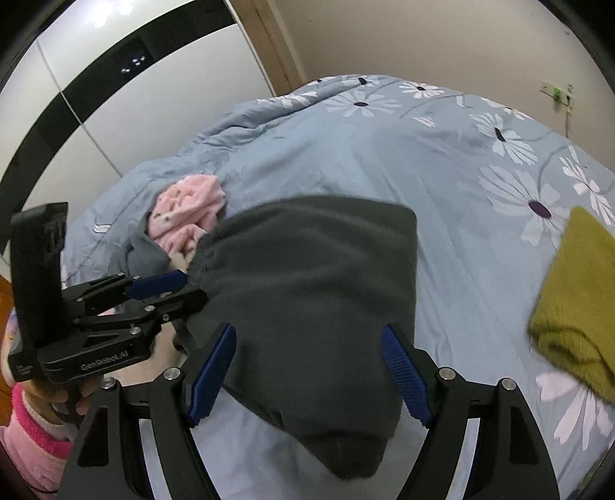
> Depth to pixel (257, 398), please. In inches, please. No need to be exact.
5 in
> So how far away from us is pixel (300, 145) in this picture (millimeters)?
346 mm
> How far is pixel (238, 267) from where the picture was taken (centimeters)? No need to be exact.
18 cm
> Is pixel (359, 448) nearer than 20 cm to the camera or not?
yes
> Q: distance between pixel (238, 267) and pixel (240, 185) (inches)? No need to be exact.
14 in
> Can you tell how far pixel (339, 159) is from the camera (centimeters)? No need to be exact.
28 cm
